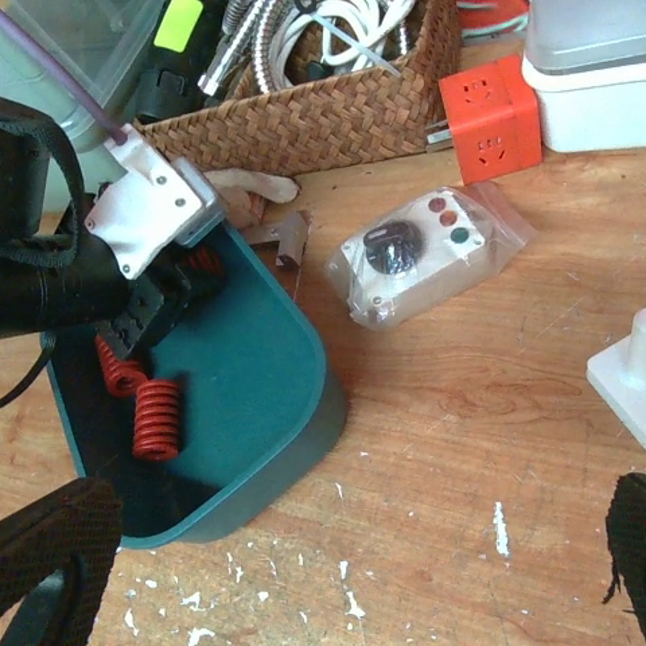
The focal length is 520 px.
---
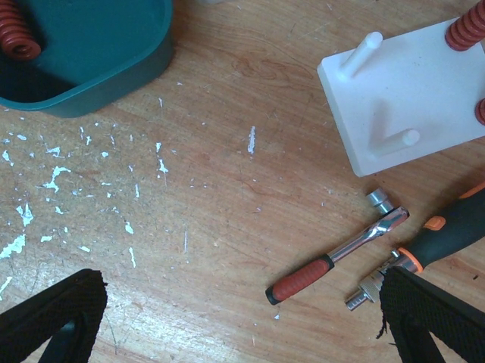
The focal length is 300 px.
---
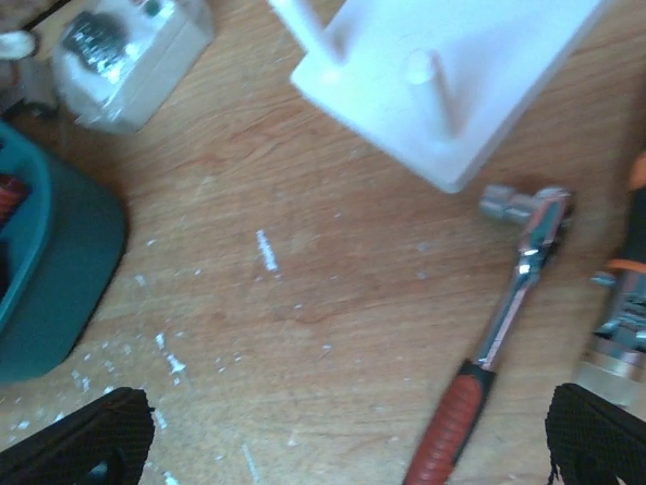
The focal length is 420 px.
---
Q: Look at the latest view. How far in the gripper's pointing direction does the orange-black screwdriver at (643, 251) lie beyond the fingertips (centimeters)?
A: Around 7.5cm to go.
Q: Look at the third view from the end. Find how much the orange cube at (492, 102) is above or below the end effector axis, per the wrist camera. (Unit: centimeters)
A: Approximately 4.5cm up.
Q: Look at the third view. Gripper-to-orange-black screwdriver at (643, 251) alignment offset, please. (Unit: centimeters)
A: 11.1cm right and 0.4cm up.
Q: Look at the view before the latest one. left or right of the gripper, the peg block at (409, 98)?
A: The answer is right.
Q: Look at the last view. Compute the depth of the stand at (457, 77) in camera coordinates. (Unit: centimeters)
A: That's 20.8cm.
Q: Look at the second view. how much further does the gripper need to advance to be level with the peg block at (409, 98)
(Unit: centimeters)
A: 22.0cm ahead.
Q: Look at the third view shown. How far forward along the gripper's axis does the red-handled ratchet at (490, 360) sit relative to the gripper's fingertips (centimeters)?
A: The red-handled ratchet at (490, 360): 7.1cm.
